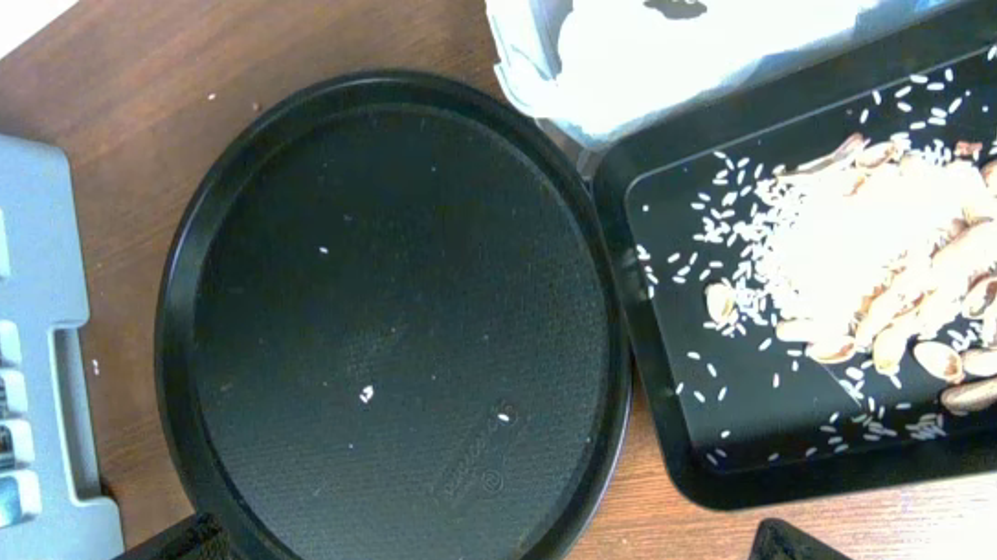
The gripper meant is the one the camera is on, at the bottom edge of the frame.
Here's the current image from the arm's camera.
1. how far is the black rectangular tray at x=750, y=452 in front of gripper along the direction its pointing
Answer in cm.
18.3 cm forward.
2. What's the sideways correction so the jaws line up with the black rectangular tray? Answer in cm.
About 13.6 cm to the right.
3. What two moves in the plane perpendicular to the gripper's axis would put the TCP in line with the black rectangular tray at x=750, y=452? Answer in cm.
You'd move 13.6 cm to the right and 11.5 cm down.
